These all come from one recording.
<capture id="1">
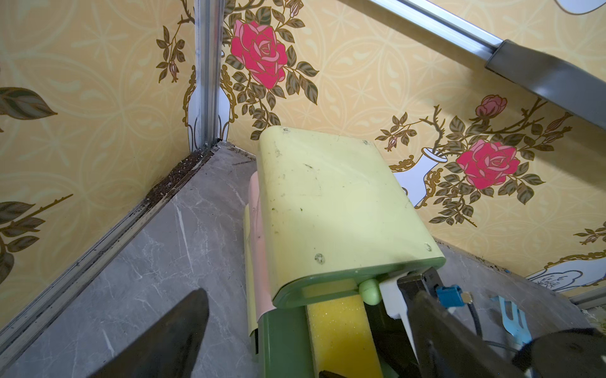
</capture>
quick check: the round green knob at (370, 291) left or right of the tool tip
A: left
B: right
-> B
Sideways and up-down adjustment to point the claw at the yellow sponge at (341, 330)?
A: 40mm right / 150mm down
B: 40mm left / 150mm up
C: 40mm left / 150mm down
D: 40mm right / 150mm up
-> A
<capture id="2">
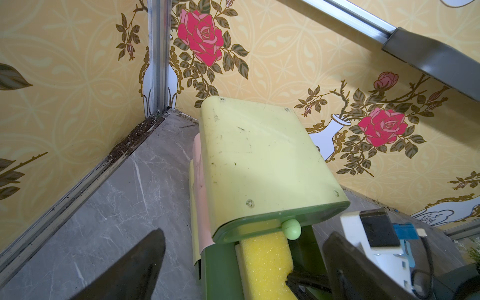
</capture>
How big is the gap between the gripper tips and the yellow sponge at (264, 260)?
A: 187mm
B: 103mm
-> A
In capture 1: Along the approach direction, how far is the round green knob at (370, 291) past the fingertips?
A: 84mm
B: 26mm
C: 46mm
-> A
